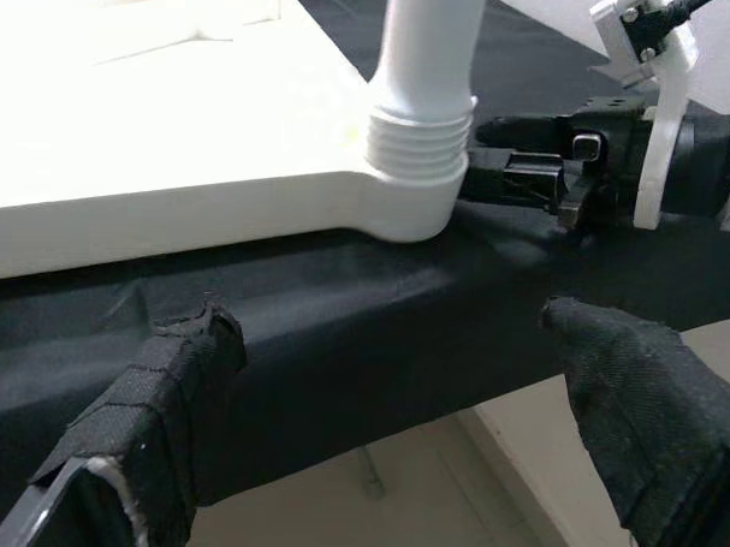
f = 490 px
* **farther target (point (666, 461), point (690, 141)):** Point (690, 141).
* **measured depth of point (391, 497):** 31.7 inches.
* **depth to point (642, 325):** 3.2 inches.
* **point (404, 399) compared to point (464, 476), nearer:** Point (404, 399).
